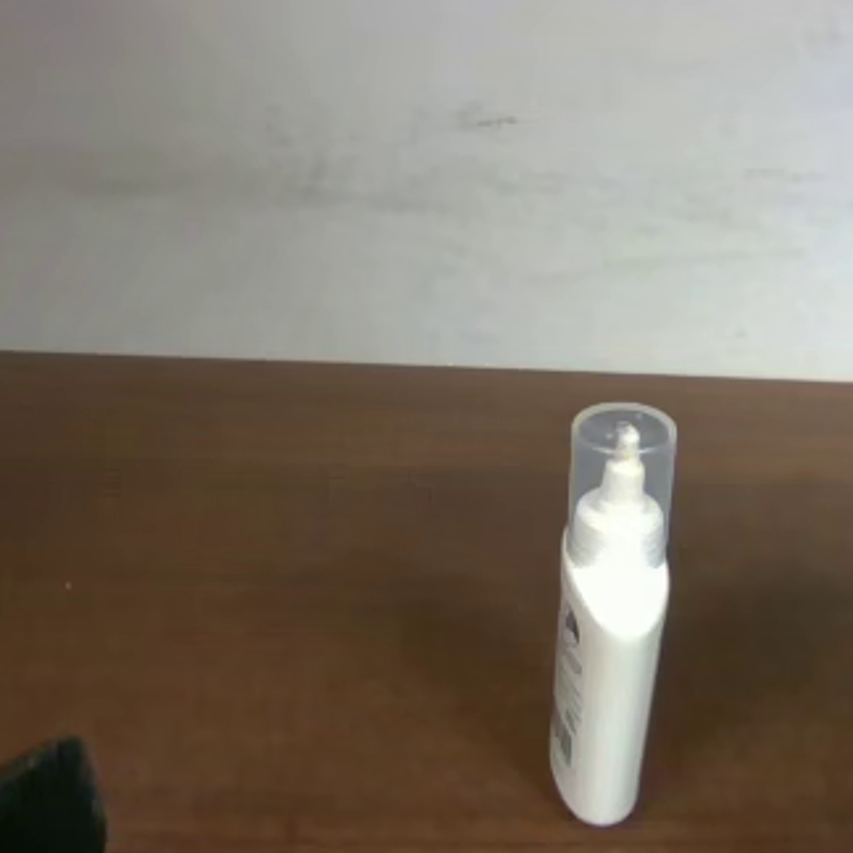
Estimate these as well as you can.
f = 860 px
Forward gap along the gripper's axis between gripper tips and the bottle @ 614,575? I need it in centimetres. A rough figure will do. 14
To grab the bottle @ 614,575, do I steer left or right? right
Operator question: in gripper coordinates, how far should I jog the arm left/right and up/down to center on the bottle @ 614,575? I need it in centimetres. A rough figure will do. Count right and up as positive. 3, -6
